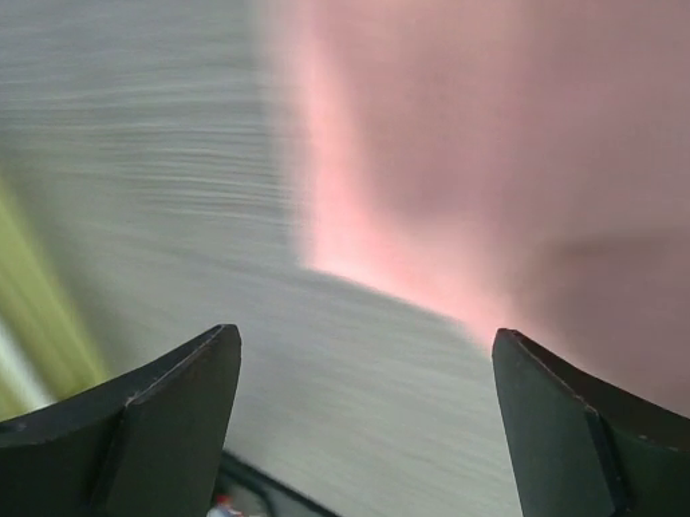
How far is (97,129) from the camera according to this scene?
1.082ft

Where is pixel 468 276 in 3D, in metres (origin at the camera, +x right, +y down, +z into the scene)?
(0.048, 0.007, 0.200)

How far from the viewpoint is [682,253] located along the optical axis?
0.477 ft

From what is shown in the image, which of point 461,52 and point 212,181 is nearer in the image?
point 461,52

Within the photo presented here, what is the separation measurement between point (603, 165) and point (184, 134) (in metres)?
0.204

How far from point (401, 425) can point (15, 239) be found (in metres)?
0.419

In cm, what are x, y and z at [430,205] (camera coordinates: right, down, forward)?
(3.2, -2.0, 19.5)

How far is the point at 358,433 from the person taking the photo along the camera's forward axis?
0.320 m

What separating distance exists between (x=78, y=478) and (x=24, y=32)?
1.103 ft

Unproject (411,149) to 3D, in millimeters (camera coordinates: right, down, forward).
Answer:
(24, -39, 188)

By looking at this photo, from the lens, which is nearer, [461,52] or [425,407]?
[461,52]

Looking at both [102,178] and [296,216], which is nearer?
[296,216]

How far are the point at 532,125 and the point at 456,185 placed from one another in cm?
3.6

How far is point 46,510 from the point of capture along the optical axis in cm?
6.4

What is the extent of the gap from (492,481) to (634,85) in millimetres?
203

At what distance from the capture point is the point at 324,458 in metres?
0.371

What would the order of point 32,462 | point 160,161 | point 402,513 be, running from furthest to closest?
point 402,513 → point 160,161 → point 32,462

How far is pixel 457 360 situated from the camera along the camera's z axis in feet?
0.753

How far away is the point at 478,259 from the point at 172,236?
8.51 inches

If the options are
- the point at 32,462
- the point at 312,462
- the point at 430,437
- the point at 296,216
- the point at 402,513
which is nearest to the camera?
the point at 32,462

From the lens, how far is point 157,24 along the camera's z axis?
9.56 inches

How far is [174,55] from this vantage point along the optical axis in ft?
0.806

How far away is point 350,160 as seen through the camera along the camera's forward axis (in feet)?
0.679
